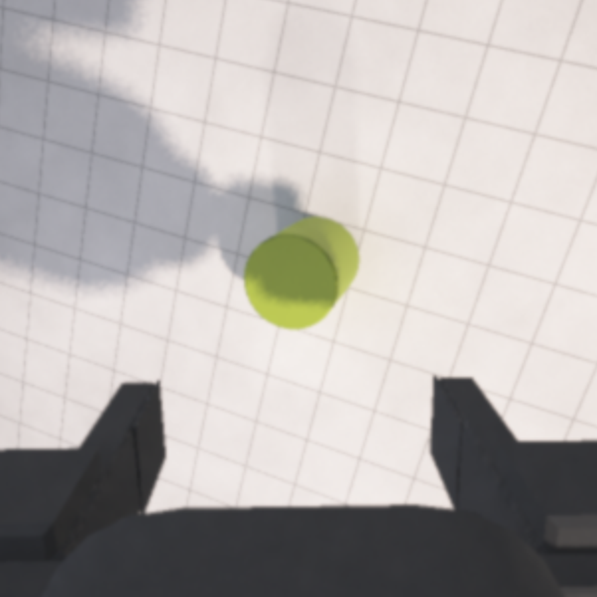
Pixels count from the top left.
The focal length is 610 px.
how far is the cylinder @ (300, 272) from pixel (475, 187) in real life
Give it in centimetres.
7.0

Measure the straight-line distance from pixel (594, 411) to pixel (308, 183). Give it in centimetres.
13.4

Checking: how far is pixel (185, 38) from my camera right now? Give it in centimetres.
22.7

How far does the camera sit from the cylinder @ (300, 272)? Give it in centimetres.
19.7

